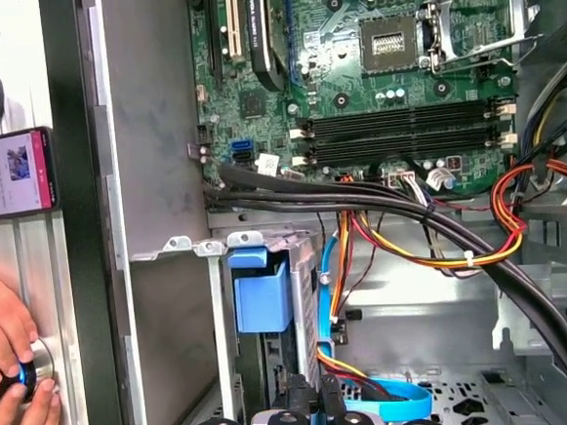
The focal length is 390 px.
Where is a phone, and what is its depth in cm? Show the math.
Location: (18, 185)
Endpoints: (9, 133), (18, 215)
Span in the image = √((18 - 9)² + (215 - 133)²) = 82 px
True span ≈ 7.8 cm
Depth = focal length × true span / span in the image = 390 × 7.8 / 82 = 37.1 cm
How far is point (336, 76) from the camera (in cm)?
30.1
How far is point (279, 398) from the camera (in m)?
0.186
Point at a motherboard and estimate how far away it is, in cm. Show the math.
Location: (319, 90)
Endpoints: (196, 97), (513, 97)
Span in the image = 513 - 196 = 317 px
True span ≈ 24.1 cm
Depth = focal length × true span / span in the image = 390 × 24.1 / 317 = 29.6 cm
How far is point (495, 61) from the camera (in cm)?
26.7
